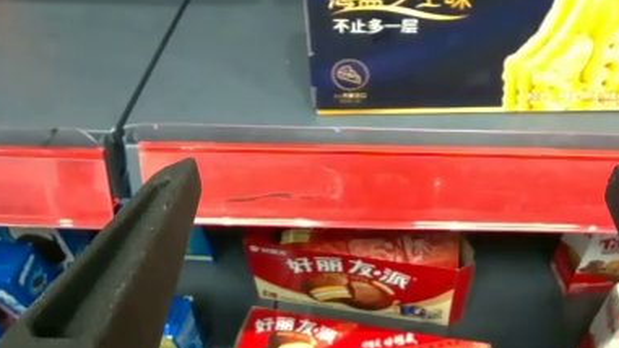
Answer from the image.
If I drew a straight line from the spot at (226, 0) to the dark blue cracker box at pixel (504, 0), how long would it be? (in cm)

20.0 centimetres

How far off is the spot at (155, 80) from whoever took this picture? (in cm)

29.9 centimetres

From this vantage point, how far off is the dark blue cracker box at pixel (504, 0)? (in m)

0.216 metres

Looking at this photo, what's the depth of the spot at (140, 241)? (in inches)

3.8 inches

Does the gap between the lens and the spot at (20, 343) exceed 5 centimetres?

Yes

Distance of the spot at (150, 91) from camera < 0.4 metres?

Yes

